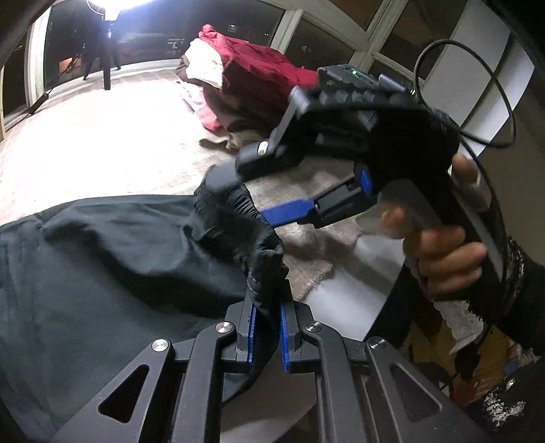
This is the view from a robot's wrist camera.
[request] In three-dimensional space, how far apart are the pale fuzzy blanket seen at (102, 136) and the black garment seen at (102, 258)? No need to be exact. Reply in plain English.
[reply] Taking depth into account, the pale fuzzy blanket seen at (102, 136) and the black garment seen at (102, 258) are 0.20 m apart.
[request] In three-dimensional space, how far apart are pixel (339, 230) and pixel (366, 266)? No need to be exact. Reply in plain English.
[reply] Taking depth into account, pixel (339, 230) and pixel (366, 266) are 0.05 m apart.
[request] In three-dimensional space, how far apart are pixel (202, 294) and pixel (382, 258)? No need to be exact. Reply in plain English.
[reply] Taking depth into account, pixel (202, 294) and pixel (382, 258) are 0.21 m apart.
